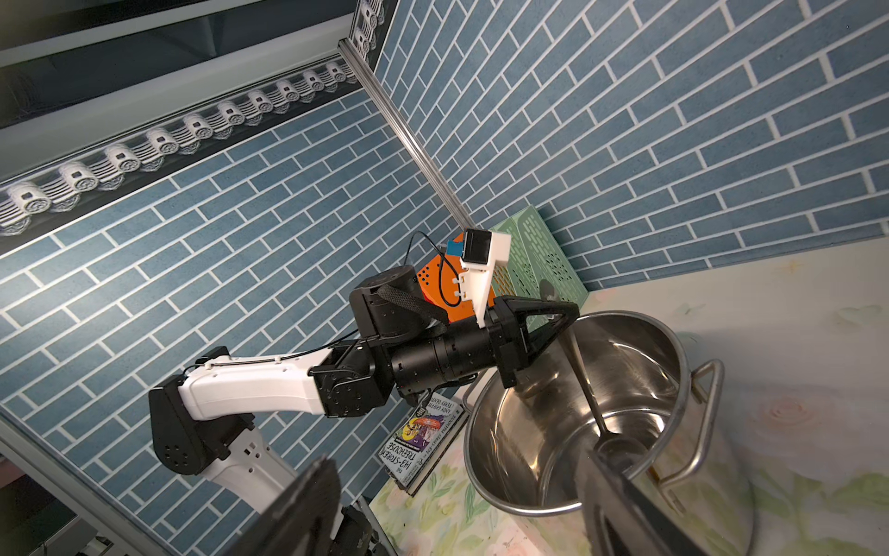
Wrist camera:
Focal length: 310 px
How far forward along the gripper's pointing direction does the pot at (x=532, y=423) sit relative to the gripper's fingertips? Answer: I'd say 10.9 inches.
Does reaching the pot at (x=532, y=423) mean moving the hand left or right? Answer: Pretty sure it's right.
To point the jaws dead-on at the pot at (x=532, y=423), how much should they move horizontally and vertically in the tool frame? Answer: You'd move 4.9 inches right and 11.6 inches down.
